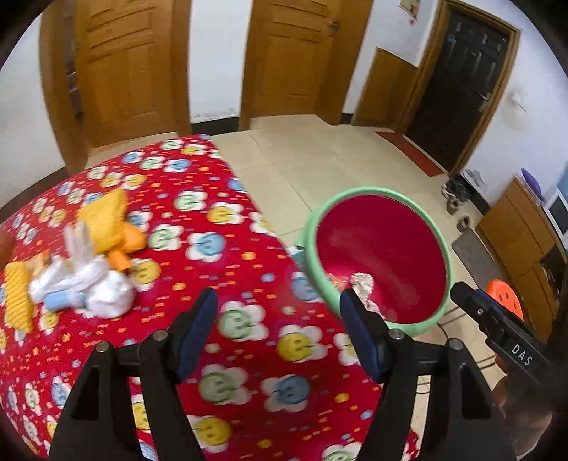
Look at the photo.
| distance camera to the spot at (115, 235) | 16.6 centimetres. |
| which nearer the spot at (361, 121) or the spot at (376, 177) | The spot at (376, 177). |
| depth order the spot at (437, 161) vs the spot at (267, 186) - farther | The spot at (437, 161). |
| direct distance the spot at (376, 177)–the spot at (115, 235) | 151.4 centimetres. |
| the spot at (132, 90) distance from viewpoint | 100.0 centimetres. |
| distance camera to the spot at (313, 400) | 13.6 centimetres. |
